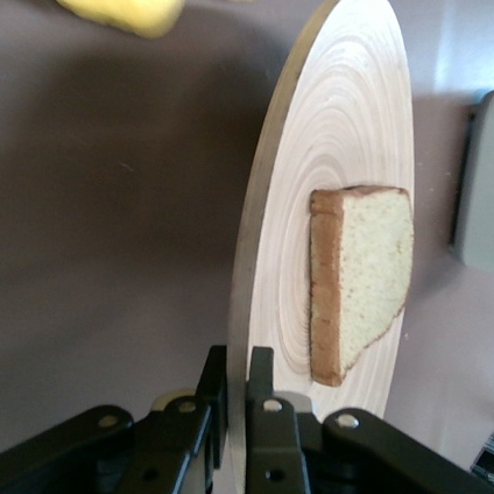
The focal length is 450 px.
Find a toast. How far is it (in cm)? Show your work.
Pixel: (364, 280)
Endpoints: (361, 186), (361, 354)
Size in the image = 354 − 186 = 168 px
Actual size ≈ 10.4 cm
Distance from the camera = focal length × actual size ÷ size in the image = 450 × 10.4 ÷ 168 = 27.9 cm
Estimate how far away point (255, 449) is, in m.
0.094
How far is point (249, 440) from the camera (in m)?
0.102
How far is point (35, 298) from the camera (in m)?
0.217
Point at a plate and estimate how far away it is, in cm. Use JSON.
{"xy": [358, 108], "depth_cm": 25.7}
